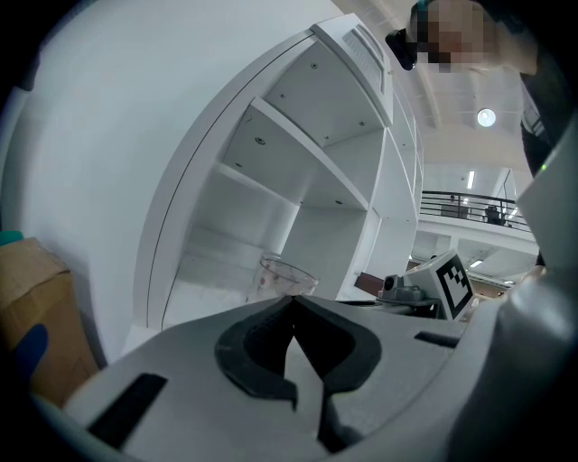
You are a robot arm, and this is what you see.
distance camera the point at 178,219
About 9.8 centimeters.

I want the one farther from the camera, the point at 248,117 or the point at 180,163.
The point at 248,117.

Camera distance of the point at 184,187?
About 9.4 centimeters.

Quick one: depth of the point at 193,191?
About 10.1 centimeters.

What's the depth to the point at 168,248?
About 9.7 centimeters.

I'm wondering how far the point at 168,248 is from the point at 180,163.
About 7.3 centimeters.

